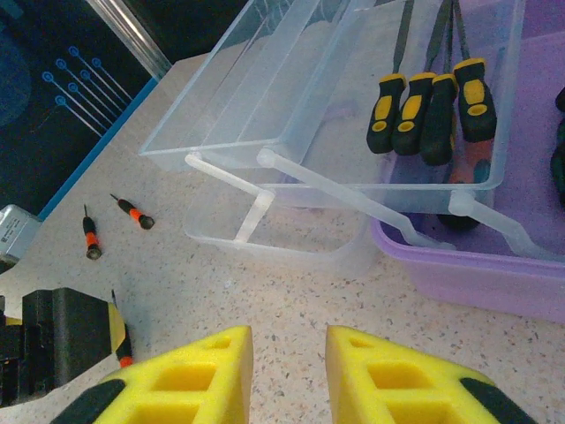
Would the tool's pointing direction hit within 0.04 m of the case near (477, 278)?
No.
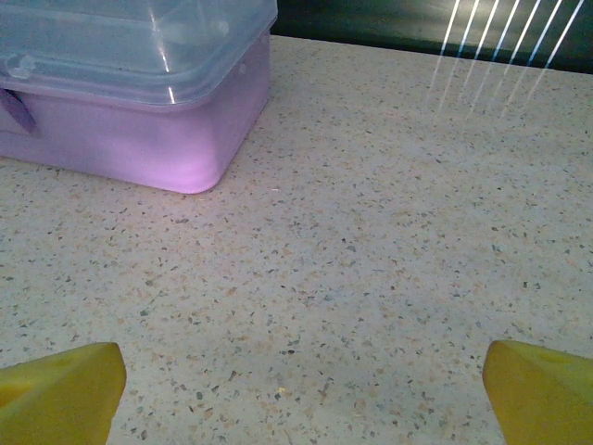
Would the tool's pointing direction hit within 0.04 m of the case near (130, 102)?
No.
